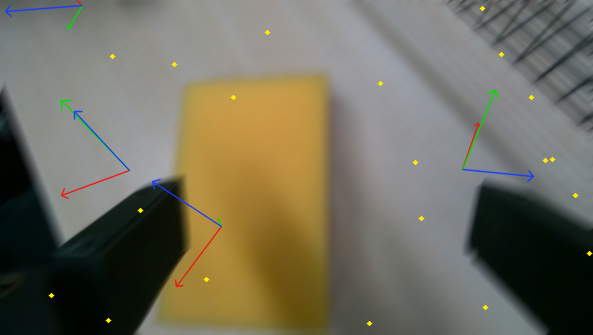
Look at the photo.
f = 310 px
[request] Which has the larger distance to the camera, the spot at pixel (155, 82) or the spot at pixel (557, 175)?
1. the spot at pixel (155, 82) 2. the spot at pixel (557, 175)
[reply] 1. the spot at pixel (155, 82)
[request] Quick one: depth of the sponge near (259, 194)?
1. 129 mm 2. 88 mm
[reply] 1. 129 mm
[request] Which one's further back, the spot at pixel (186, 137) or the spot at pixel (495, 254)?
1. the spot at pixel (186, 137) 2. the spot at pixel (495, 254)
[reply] 1. the spot at pixel (186, 137)
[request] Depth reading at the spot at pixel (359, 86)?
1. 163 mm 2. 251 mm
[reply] 1. 163 mm
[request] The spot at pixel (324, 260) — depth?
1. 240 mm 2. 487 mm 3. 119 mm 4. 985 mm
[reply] 3. 119 mm
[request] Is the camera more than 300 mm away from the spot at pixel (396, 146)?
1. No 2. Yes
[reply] 1. No
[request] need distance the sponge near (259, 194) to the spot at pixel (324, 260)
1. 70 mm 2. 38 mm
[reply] 2. 38 mm
